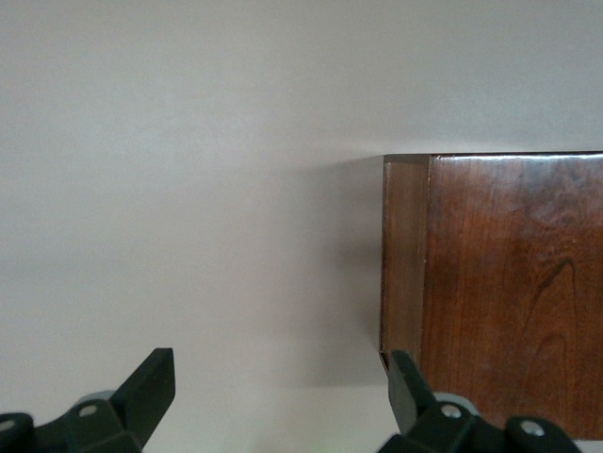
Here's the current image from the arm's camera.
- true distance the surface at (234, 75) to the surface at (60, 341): 54.4 cm
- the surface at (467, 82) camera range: 55.9 cm
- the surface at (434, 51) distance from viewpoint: 54.9 cm
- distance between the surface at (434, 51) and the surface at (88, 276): 66.6 cm
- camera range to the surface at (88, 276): 61.4 cm
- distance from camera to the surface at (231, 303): 62.6 cm
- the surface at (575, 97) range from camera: 56.5 cm
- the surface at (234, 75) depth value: 55.4 cm
